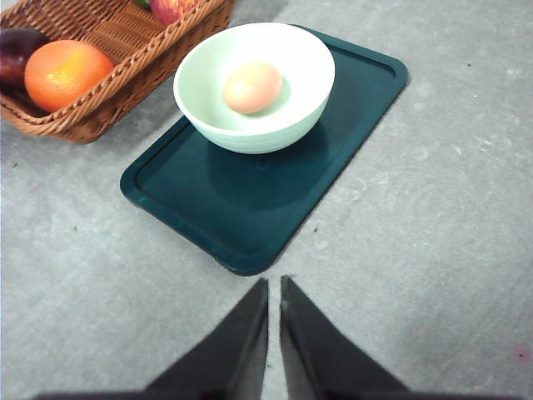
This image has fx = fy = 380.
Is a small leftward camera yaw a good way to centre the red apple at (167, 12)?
yes
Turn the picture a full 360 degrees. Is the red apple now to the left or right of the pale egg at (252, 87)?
left
